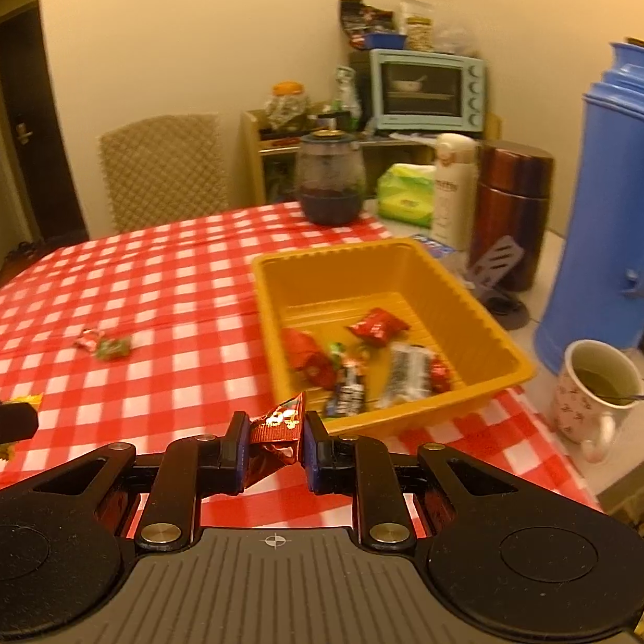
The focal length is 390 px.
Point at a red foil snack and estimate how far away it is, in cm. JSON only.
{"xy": [378, 325], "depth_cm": 39.8}
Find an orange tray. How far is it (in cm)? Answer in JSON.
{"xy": [323, 289], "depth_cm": 48.7}
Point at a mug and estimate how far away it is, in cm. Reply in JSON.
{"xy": [586, 419], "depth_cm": 24.4}
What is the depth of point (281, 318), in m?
0.47
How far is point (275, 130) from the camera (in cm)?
124.3
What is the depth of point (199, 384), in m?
0.40
